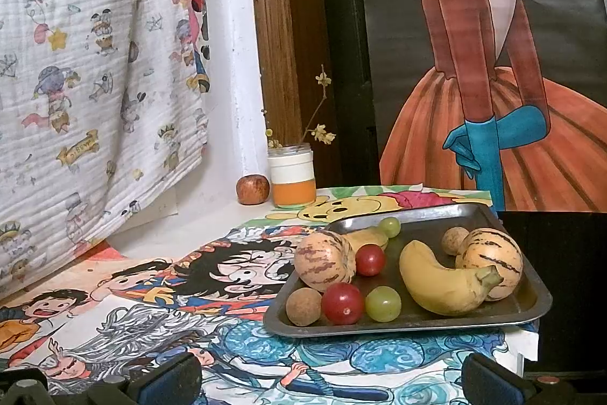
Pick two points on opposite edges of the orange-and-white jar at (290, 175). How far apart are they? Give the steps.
Real size ~ 7.8 cm
Endpoints: (269, 178), (313, 173)
Apparent size = sqrt((313 - 269)**2 + (178 - 173)**2) = 44 px
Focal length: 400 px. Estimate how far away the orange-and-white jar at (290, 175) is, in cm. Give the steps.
Distance from the camera = focal length * real size / apparent size = 400 * 7.8 / 44 = 70.9 cm
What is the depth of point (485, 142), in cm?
86.5
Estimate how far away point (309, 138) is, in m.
0.817
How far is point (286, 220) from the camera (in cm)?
63.2
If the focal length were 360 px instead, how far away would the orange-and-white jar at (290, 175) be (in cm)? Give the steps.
Distance from the camera = focal length * real size / apparent size = 360 * 7.8 / 44 = 63.8 cm
